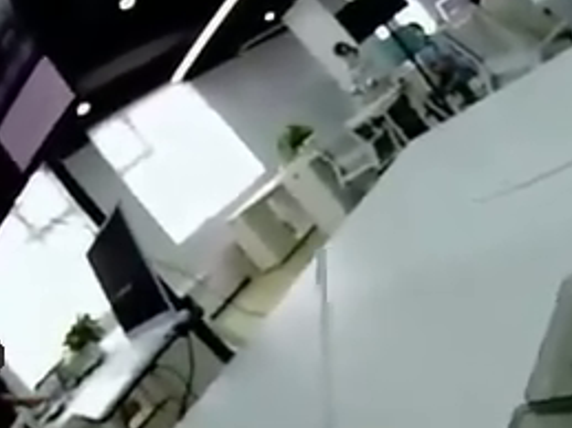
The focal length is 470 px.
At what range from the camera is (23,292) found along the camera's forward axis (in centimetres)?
409.5

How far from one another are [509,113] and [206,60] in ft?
17.392

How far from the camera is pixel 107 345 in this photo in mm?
3040

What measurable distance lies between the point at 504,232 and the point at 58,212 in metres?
4.839

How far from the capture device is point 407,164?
1.087 meters

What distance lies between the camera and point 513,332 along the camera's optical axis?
32.1cm

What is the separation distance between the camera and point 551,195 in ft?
1.473

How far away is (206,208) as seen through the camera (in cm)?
534.5

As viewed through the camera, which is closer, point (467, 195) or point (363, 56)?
point (467, 195)

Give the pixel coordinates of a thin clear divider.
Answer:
(325, 365)

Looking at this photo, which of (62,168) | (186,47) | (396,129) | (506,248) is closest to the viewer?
(506,248)

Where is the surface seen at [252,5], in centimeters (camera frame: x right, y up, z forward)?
(-45.6, 263.2, 547.8)

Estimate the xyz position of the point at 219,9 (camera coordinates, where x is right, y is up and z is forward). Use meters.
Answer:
(-0.803, 2.377, 5.045)

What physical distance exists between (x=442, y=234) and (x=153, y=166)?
5032 millimetres

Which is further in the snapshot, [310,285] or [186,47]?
[186,47]

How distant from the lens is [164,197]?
5196 mm

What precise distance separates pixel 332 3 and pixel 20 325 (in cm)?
518.4

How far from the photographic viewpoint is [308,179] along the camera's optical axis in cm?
406.5
